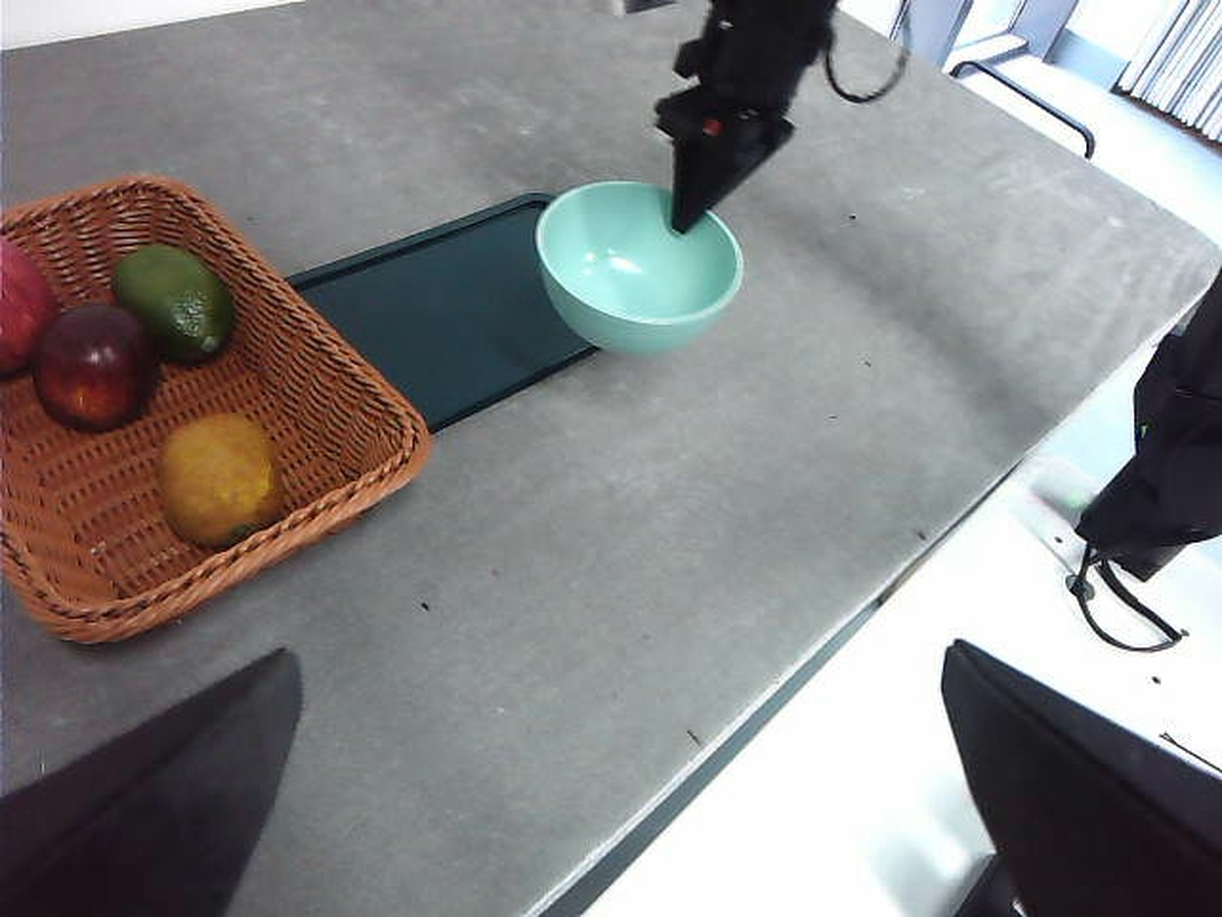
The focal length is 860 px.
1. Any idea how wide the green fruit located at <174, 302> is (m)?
approximately 0.048 m
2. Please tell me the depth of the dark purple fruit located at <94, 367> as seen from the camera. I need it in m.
approximately 0.450 m
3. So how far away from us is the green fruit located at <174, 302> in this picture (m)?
approximately 0.490 m
